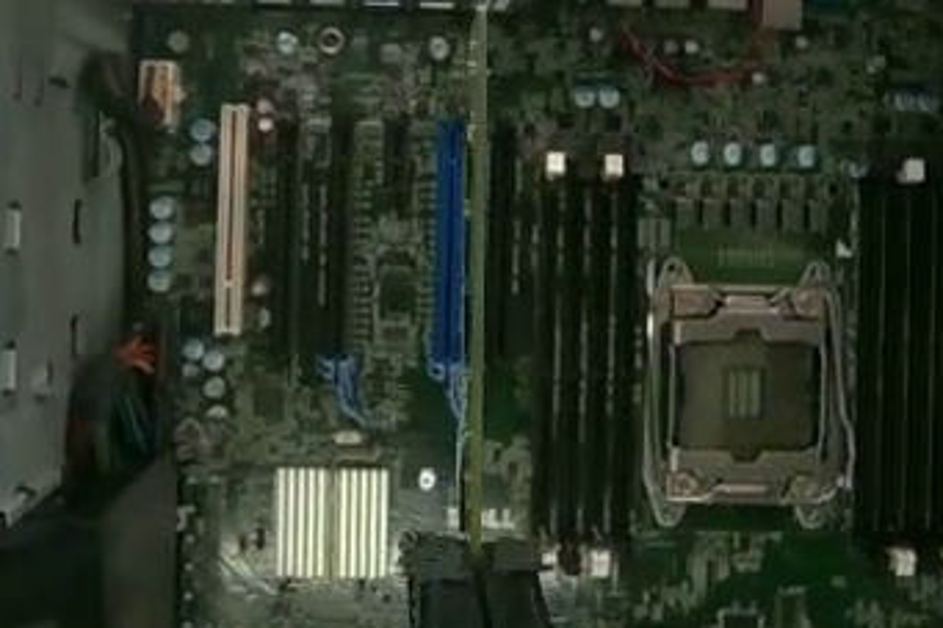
Q1. Teleop here, how wide is the CPU socket at (x=748, y=396) so I can set the jaws? (in centimetres) A rough figure will do.
A1. about 8 cm

